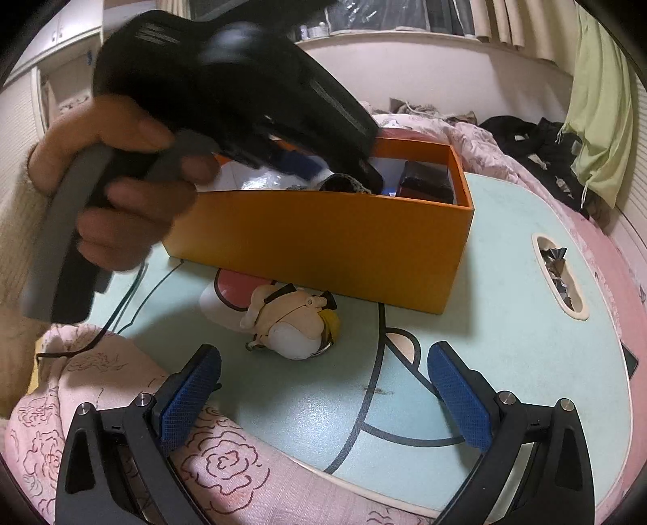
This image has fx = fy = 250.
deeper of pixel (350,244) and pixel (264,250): Pixel (264,250).
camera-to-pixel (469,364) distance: 10.6 centimetres.
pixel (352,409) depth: 10.0 centimetres.
